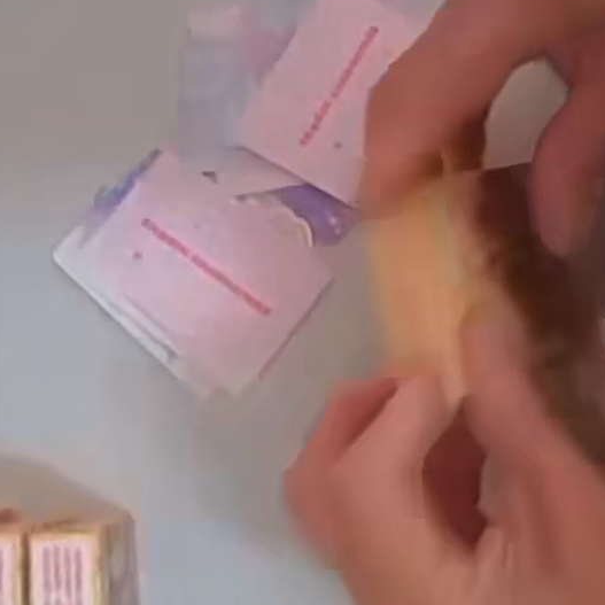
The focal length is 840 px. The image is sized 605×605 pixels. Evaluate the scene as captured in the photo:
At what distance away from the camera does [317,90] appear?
34.9cm

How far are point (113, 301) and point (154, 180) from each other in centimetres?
5.2

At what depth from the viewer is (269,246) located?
0.34m

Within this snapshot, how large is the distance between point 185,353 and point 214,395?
0.79 inches

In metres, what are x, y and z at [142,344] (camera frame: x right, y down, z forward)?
(-0.063, 0.016, 0.333)

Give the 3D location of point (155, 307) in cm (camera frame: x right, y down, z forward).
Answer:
(-5.8, 0.1, 33.5)

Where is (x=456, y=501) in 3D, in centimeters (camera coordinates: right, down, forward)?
(4.6, 5.9, 26.2)

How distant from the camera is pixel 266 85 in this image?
0.35m

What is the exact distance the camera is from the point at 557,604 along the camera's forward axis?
0.711ft

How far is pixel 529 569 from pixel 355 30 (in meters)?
0.23

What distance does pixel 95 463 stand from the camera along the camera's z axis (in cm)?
33.0

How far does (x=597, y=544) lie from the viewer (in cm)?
22.7

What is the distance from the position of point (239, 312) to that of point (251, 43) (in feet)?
0.38

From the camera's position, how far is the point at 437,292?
24.2 cm

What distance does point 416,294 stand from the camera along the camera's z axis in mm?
246

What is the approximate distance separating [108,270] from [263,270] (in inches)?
2.44

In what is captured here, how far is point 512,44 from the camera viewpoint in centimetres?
23.1
